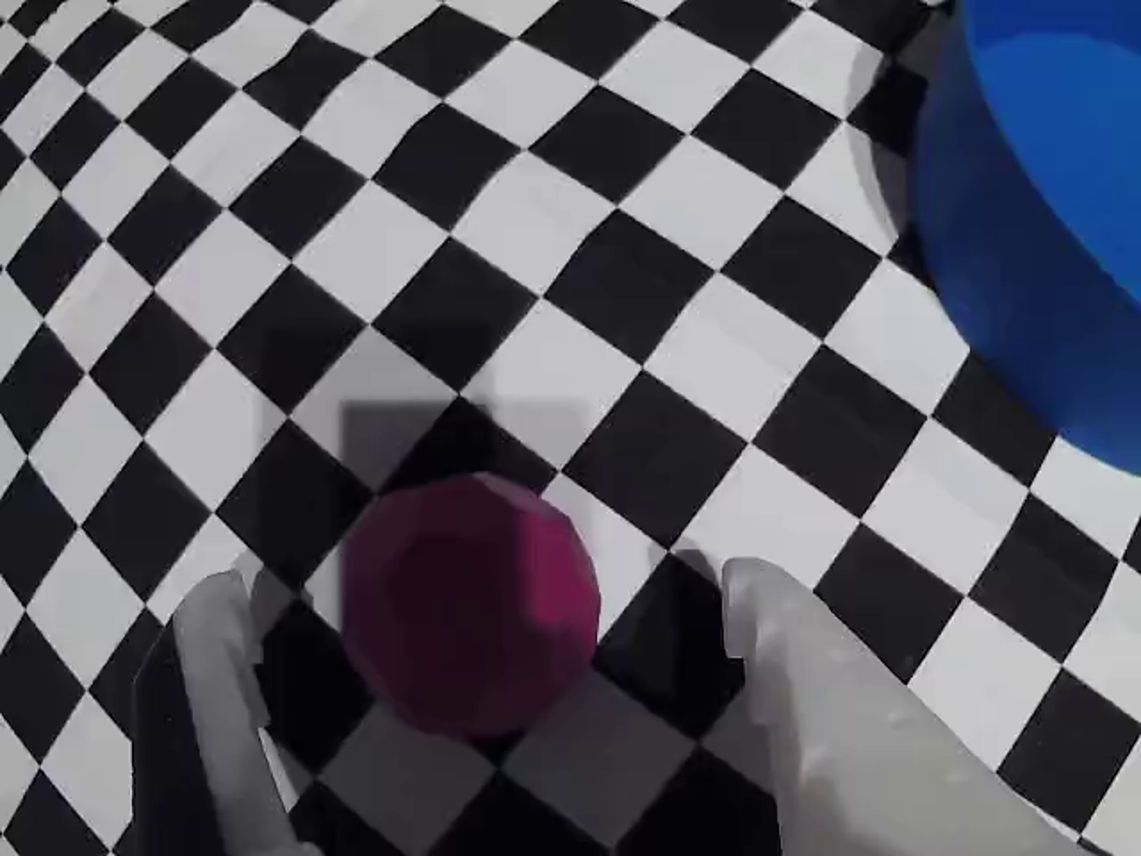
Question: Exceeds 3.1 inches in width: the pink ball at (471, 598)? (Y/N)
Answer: N

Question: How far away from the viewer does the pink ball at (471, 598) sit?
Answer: approximately 4 inches

